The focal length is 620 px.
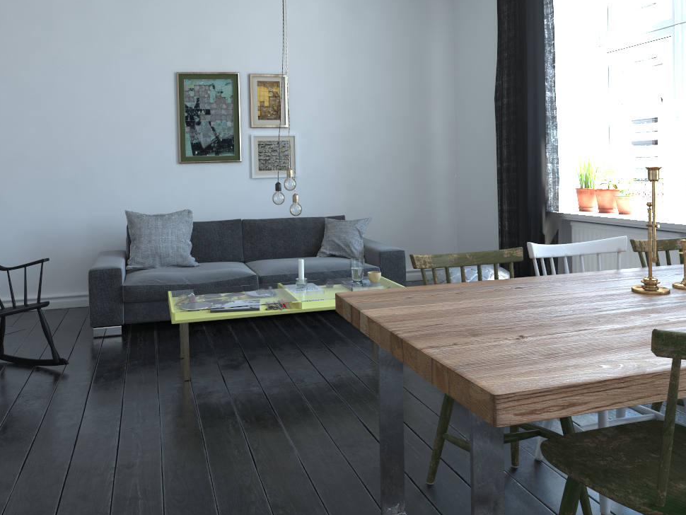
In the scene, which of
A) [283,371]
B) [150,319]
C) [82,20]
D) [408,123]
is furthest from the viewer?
[408,123]

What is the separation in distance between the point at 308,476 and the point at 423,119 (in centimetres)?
441

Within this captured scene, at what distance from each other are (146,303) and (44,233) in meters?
1.48

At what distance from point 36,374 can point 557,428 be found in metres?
2.80

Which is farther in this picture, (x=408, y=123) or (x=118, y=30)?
(x=408, y=123)

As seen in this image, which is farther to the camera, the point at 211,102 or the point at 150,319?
the point at 211,102

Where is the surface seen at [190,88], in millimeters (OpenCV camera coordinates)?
(-1367, -1512, 5431)

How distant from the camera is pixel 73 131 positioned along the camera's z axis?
17.0 ft

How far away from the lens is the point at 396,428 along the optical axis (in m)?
2.09

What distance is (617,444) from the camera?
1608 millimetres

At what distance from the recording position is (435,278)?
2287 millimetres

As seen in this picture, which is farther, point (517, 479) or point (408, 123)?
point (408, 123)

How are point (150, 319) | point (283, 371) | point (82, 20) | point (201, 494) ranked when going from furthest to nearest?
1. point (82, 20)
2. point (150, 319)
3. point (283, 371)
4. point (201, 494)

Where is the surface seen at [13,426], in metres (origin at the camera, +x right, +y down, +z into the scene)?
(-1.49, 0.76, 2.92)

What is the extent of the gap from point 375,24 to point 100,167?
289 centimetres

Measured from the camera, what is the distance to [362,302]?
6.53ft

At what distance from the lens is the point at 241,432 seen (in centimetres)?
281

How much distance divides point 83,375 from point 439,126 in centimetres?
408

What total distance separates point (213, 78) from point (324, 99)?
1.06 meters

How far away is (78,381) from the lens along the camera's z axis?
3505 millimetres

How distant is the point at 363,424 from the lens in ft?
9.51

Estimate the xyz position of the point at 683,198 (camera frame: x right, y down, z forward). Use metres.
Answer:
(2.32, -0.40, 4.25)

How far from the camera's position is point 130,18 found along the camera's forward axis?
17.1 ft
